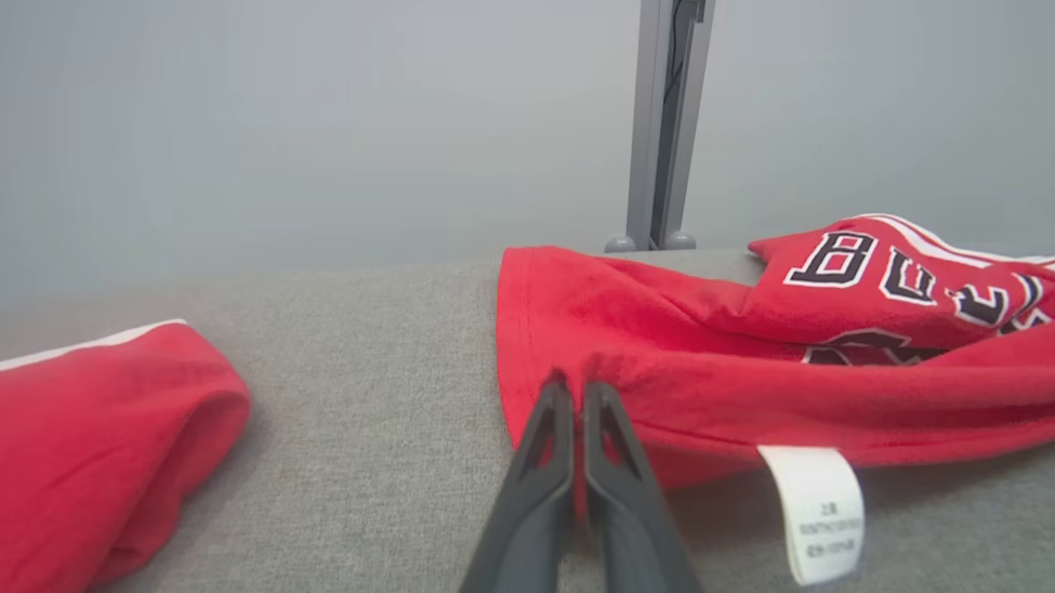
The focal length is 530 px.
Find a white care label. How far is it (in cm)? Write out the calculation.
Position in the image: (817, 484)
Edge pixels: (803, 447), (838, 577)
Size in the image = sqrt((838 - 803)**2 + (577 - 447)**2) = 135 px
Real size ~ 3.1 cm
Distance from the camera = focal length * real size / size in the image = 530 * 3.1 / 135 = 12.2 cm
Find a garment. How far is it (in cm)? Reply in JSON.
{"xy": [62, 443], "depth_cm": 14.5}
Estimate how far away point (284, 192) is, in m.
0.570
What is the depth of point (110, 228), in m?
0.577
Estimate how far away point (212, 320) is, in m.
0.284
